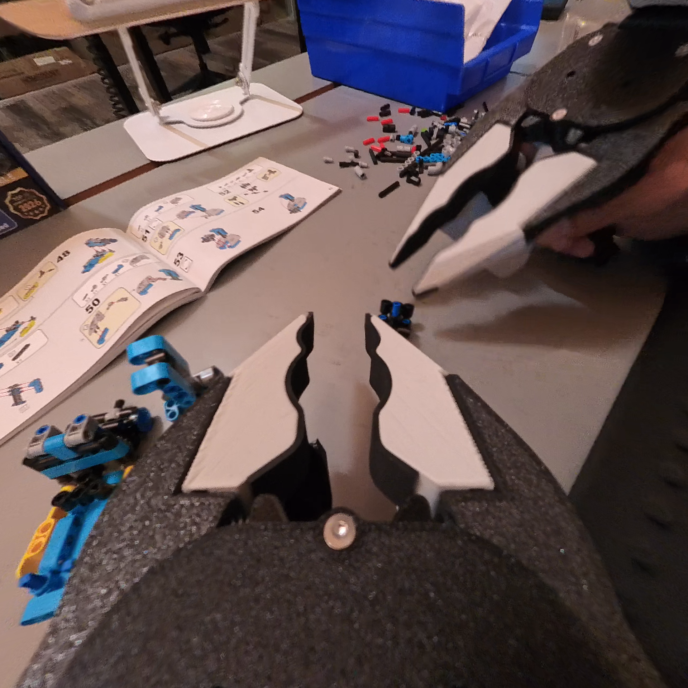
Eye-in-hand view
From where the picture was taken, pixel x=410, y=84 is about 396 mm away.
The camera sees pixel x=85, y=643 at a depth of 41 mm.
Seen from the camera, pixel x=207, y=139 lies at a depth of 380 mm.
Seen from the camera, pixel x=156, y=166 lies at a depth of 356 mm.
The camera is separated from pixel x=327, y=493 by 157 mm.
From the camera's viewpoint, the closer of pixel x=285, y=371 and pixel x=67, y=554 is pixel x=285, y=371.
